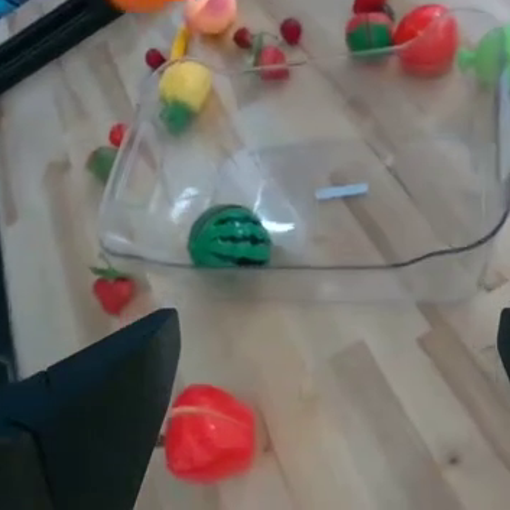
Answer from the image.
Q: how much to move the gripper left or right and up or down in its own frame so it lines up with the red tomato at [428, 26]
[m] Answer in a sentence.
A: To line the gripper up with the red tomato at [428, 26] in its own frame, it should move 0.087 m to the right and 0.091 m up.
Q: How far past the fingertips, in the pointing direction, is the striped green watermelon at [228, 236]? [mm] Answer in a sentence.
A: The approach-axis offset between the TCP and the striped green watermelon at [228, 236] is 219 mm.
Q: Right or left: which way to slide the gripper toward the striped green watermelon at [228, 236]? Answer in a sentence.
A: From the hand's current position, the striped green watermelon at [228, 236] is to the left.
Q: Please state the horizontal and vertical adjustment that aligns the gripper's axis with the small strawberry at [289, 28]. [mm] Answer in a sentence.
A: Aligning the claw with the small strawberry at [289, 28] in gripper coordinates takes 30 mm to the left and 98 mm up.
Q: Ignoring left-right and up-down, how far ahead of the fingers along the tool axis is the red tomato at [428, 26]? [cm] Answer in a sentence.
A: Projected onto the approach axis, the distance from the fingertips to the red tomato at [428, 26] comes to 32.6 cm.
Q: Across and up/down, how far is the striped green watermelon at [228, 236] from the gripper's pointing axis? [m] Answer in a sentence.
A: Aligning the claw with the striped green watermelon at [228, 236] in the gripper's own frame takes 0.067 m to the left and 0.053 m down.
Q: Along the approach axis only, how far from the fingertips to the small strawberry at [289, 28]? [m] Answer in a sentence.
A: The gripper's remaining advance to be level with the small strawberry at [289, 28] is 0.420 m.
